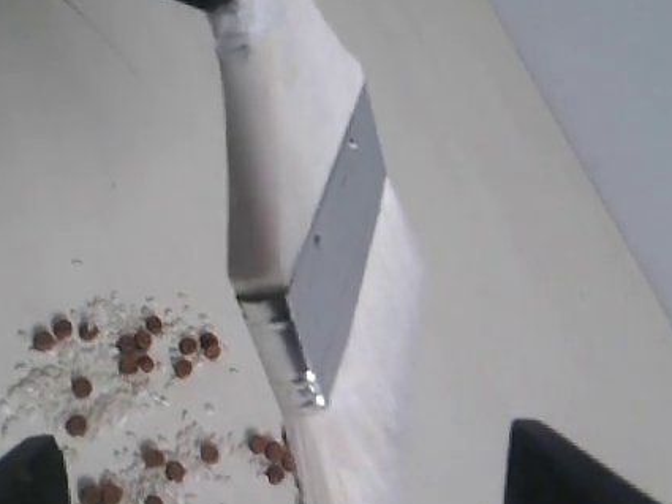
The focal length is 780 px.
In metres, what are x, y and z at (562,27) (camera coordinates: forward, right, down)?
(0.580, 0.160, -0.160)

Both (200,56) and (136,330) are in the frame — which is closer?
(136,330)

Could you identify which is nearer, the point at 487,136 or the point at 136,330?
the point at 136,330

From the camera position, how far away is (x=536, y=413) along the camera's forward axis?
42.9 centimetres

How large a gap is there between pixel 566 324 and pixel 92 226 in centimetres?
28.9

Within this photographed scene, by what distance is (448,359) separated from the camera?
16.32 inches

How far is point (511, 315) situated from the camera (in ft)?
1.502

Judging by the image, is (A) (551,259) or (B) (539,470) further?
(A) (551,259)

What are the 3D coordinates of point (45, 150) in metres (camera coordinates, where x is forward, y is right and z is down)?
(0.342, -0.130, -0.045)

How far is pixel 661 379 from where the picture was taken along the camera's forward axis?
50.3cm

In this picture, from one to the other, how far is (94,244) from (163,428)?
86 mm

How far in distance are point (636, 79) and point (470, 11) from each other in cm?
13.1

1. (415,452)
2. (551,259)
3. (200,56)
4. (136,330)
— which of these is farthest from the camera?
(551,259)

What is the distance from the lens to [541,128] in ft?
1.880

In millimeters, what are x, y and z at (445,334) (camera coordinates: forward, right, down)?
(422, 58, 44)

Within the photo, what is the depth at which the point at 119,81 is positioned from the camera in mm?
385

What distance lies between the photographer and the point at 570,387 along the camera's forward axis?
1.490ft

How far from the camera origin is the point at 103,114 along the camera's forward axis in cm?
37.0

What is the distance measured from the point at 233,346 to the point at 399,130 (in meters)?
0.201

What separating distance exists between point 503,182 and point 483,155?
0.022m

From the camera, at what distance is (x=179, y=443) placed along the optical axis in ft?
1.020

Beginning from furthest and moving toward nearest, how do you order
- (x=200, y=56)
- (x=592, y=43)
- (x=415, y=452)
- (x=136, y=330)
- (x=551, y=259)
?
(x=592, y=43) → (x=551, y=259) → (x=200, y=56) → (x=415, y=452) → (x=136, y=330)

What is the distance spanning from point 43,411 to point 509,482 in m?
0.223
